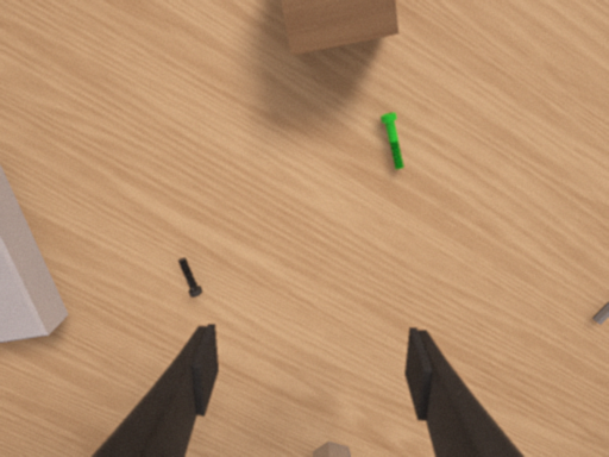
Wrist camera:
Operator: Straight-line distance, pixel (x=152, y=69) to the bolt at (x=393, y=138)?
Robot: 9.5 centimetres.
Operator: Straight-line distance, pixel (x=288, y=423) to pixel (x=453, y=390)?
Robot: 15.8 centimetres.
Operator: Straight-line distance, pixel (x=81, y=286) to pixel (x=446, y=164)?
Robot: 17.1 centimetres.
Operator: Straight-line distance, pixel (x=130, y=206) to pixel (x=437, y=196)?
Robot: 12.9 centimetres.
